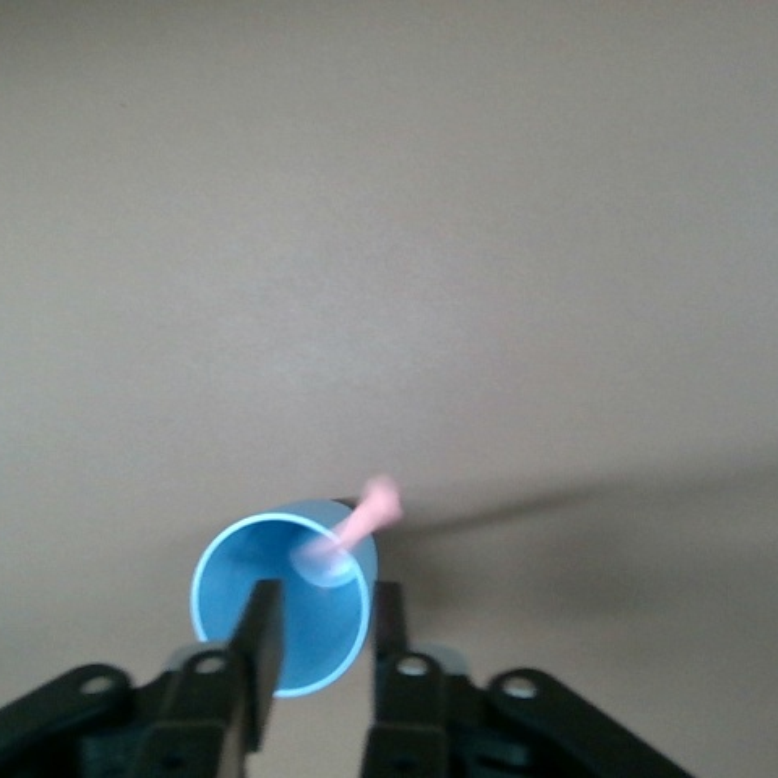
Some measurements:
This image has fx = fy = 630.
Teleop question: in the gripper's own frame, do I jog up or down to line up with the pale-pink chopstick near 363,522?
Go down.
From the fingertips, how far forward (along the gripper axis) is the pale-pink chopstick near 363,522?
Still 19 centimetres.
